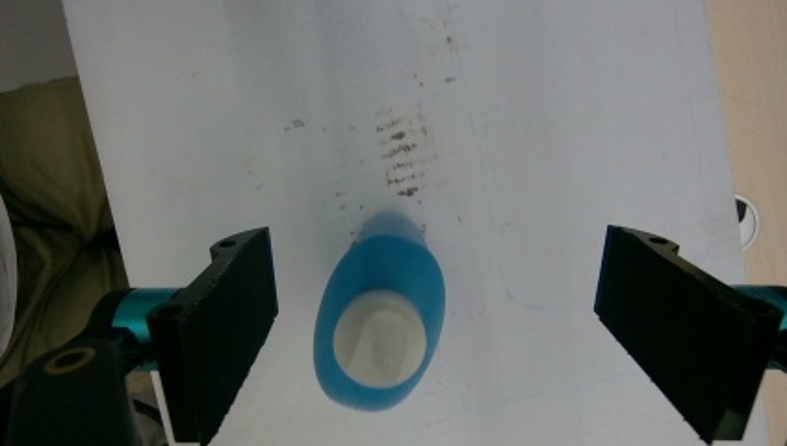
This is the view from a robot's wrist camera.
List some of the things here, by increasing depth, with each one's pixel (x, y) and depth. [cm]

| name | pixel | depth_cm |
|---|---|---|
| blue bottle | [383, 307] | 13.6 |
| olive green cloth | [52, 190] | 45.2 |

